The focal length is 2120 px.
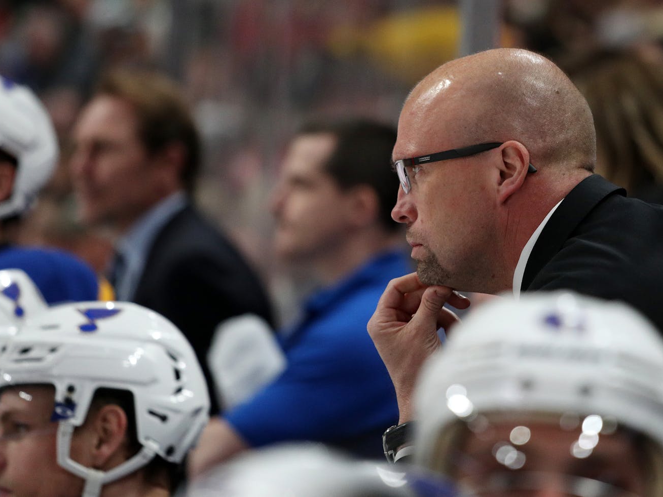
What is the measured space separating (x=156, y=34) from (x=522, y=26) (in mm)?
4647

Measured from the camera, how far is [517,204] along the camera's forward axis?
4.82 metres

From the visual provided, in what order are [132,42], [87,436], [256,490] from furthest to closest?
[132,42]
[87,436]
[256,490]

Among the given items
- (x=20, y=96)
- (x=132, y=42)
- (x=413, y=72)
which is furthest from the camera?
(x=132, y=42)

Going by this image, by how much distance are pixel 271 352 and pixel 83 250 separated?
15.8 feet

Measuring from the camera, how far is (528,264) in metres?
4.73

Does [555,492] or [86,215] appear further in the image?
[86,215]

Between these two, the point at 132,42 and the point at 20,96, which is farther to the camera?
the point at 132,42

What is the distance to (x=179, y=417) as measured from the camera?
4757 mm

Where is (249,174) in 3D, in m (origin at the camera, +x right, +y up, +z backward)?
(-0.55, 0.49, -14.16)

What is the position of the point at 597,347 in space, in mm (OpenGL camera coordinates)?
(330, -123, -2627)

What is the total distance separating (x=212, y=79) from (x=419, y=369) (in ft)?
32.9

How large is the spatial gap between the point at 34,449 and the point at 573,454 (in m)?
2.17

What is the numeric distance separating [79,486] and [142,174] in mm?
4739

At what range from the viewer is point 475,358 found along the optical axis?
271 cm

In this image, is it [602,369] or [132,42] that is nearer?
[602,369]

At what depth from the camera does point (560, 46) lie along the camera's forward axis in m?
12.0

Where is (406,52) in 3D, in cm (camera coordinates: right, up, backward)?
(40, 106, -1144)

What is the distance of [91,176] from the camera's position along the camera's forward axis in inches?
367

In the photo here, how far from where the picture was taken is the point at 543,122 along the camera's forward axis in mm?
4872

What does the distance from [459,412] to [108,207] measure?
6.72 metres

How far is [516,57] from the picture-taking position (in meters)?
4.97

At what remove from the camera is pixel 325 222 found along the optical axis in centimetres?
853
